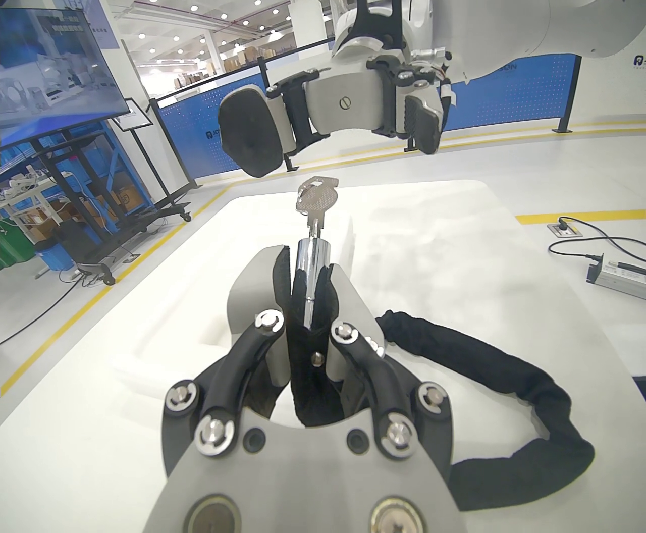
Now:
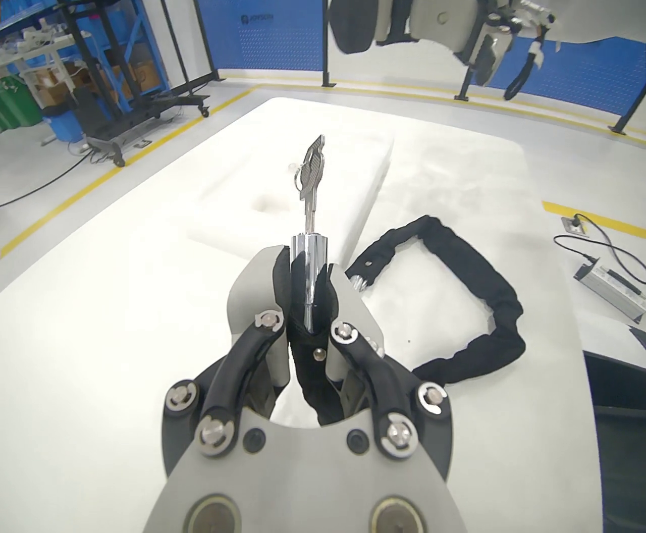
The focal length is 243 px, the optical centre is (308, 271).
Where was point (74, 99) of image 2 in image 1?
[62, 231]
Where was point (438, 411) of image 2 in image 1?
on the gripper
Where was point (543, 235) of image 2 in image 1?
[549, 276]
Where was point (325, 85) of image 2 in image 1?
[289, 169]
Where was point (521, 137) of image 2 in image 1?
[476, 165]
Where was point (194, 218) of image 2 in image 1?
[132, 374]
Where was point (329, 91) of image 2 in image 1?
[295, 173]
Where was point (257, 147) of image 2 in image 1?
[210, 260]
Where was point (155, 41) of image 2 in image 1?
[134, 168]
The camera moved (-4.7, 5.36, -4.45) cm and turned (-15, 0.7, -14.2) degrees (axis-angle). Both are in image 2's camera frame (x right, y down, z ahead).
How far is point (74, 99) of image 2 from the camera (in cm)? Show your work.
In image 1: (62, 231)
Lens distortion: too large to triangulate
Depth ≈ 154.1 cm
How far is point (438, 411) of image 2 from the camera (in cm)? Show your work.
In image 1: it moves with the camera, so can't triangulate
Depth ≈ 6.6 cm
